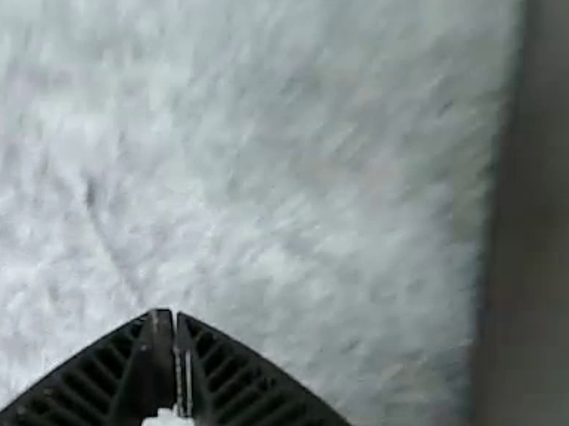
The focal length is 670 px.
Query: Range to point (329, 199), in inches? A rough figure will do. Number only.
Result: 6
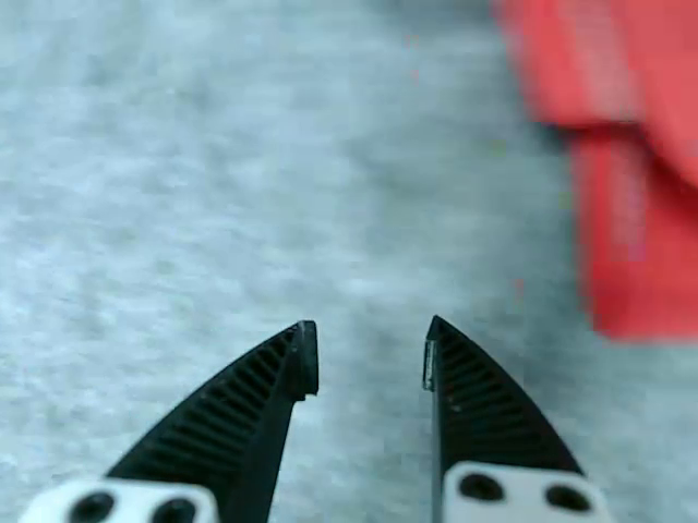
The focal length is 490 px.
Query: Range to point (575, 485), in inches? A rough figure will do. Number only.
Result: 3
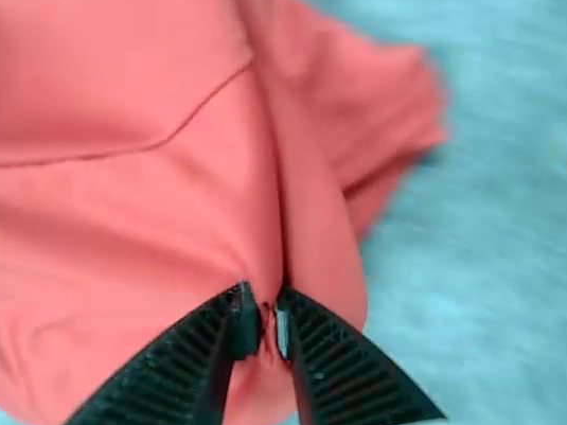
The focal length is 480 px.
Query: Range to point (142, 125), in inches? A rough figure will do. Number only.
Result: 6
